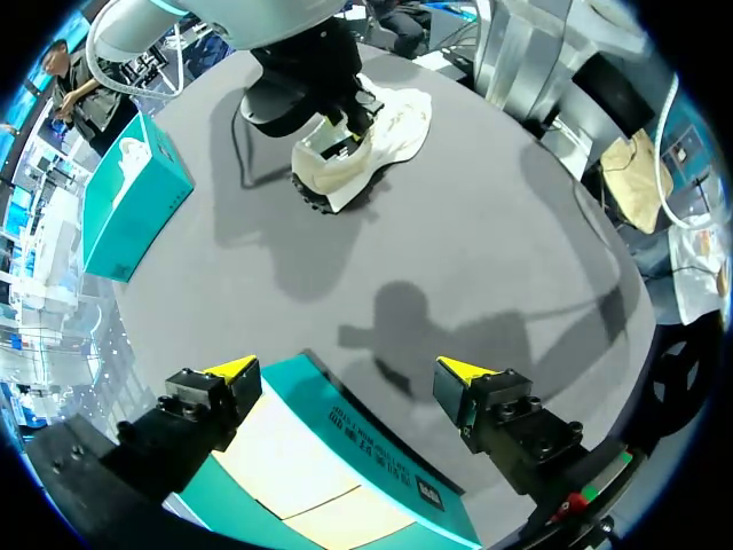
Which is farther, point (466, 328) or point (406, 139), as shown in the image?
point (406, 139)

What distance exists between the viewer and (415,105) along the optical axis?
35.1 centimetres

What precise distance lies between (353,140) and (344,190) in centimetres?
7.8

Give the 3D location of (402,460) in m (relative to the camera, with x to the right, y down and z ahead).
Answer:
(0.059, 0.249, 0.252)

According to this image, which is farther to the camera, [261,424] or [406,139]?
[406,139]

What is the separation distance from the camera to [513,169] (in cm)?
34.8

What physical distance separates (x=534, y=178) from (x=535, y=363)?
32.9 cm

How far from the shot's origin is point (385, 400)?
302 mm

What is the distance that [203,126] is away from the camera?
1.486 ft

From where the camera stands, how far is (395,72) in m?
0.421

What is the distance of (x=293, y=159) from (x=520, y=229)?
35.9cm

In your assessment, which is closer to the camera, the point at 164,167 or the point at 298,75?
the point at 298,75

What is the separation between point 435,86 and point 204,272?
610 millimetres

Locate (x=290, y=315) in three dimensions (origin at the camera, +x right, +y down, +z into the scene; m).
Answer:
(-0.099, 0.059, 0.338)

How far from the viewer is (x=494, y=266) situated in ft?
1.057

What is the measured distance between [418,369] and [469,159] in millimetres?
352

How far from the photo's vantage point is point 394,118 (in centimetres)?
32.9

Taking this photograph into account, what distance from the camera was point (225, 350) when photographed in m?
0.336

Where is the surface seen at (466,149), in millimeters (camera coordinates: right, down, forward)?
(193, -224, 363)

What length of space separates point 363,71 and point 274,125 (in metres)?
0.457

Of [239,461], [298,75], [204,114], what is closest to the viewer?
[298,75]

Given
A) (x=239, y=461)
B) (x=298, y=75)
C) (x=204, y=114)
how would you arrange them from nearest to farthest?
(x=298, y=75)
(x=239, y=461)
(x=204, y=114)

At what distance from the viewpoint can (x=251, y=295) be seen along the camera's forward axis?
0.349m
